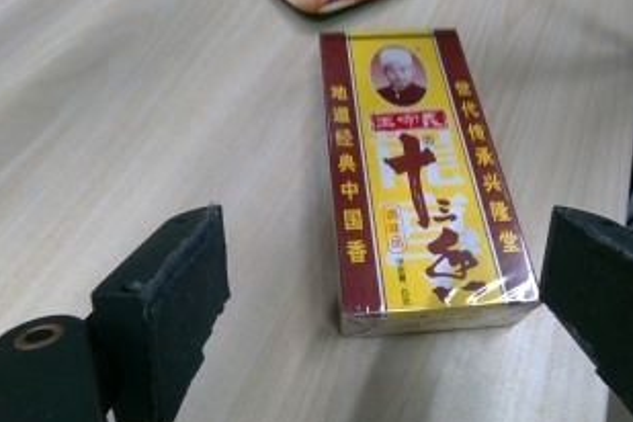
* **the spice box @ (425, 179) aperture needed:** 5.7 centimetres
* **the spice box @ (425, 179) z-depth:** 14.7 centimetres
